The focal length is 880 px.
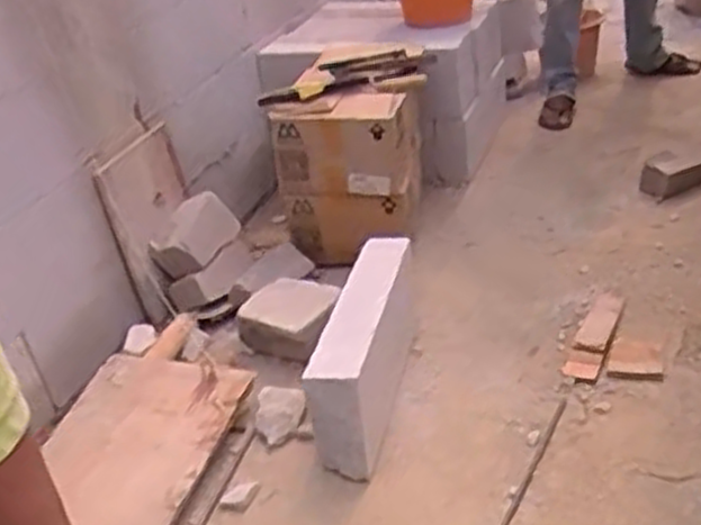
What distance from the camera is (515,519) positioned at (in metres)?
1.52

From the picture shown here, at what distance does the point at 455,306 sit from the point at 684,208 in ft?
2.69

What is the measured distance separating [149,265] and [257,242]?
51.0 centimetres

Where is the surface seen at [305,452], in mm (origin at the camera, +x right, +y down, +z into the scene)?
(-88, 379, 1767)

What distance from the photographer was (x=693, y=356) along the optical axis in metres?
1.93

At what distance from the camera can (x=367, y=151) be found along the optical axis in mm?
2252

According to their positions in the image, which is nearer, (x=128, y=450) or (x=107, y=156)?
(x=128, y=450)

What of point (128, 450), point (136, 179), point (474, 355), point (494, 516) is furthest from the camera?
point (136, 179)

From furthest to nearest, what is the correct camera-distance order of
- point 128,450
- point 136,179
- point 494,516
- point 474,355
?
point 136,179 > point 474,355 > point 128,450 > point 494,516

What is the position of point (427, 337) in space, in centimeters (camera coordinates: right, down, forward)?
(17.8, 17.6, 204.8)

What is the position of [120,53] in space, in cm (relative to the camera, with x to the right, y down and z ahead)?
(-54.3, -49.9, 224.7)

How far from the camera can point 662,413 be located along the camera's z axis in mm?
1729

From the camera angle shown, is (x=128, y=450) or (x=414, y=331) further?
(x=414, y=331)

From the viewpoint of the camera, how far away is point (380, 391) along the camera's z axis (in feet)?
6.24

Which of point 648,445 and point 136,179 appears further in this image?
point 136,179

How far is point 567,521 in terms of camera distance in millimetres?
1500

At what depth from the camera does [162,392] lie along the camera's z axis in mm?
1872

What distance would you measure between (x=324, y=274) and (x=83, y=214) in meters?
0.62

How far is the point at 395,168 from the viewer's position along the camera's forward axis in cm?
228.4

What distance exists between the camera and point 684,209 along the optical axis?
253.3cm

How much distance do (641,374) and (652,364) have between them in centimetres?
4.6

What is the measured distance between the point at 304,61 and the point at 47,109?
1.10 m

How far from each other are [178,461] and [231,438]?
127mm
